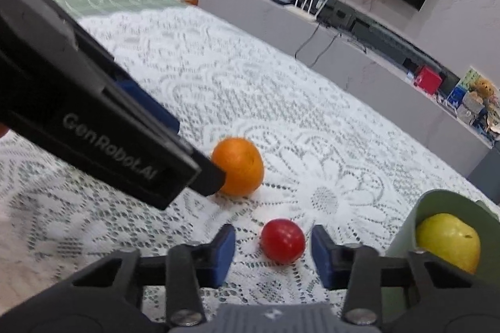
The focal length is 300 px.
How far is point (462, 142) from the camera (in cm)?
146.6
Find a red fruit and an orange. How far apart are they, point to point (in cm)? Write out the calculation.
Red fruit: at (283, 240), depth: about 19.3 cm
Orange: at (239, 166), depth: about 21.5 cm
Offset in the image plane: about 5.7 cm
Depth offset = 21.5 - 19.3 = 2.2 cm
Distance = sqrt(offset in the image plane^2 + depth offset^2) = sqrt(5.7^2 + 2.2^2) = 6.1 cm
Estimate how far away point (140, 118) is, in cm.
8.6
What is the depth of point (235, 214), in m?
0.222
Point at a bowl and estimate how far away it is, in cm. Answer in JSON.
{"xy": [490, 231], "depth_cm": 22.1}
